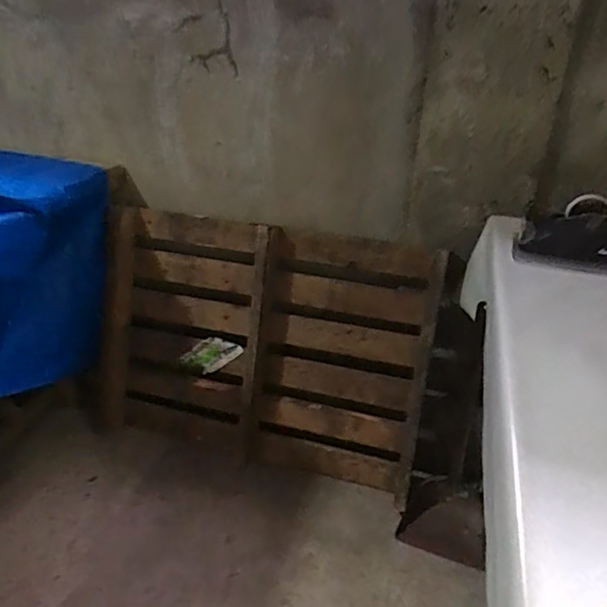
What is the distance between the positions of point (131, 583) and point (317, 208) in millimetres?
1089

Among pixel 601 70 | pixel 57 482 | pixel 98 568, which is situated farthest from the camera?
pixel 57 482

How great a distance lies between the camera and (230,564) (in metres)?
1.298

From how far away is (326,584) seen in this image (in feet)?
4.155

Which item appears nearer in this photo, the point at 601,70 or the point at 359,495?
the point at 601,70

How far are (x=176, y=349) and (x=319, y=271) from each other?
1.680ft

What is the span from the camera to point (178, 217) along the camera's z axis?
149.0cm

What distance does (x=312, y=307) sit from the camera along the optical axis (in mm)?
1439

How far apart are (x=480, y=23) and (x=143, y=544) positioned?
1.473 m

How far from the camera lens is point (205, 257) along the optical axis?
152.1cm

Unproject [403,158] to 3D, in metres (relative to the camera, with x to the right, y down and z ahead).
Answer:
(0.252, -0.367, 1.320)

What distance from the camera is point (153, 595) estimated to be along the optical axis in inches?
48.96

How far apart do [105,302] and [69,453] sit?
45.1cm

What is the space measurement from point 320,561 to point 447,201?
3.148 feet

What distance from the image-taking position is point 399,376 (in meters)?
1.423

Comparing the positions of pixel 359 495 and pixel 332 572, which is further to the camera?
pixel 359 495

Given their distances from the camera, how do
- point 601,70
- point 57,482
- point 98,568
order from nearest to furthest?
point 601,70
point 98,568
point 57,482

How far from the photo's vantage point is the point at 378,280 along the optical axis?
139.2 cm

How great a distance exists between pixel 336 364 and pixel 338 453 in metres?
0.268

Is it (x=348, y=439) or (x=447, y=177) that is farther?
(x=348, y=439)

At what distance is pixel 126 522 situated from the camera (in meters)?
1.403

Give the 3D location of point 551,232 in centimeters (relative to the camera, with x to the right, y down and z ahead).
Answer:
(48.3, -13.7, 101.4)

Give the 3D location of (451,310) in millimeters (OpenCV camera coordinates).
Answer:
(406, 20, 1436)
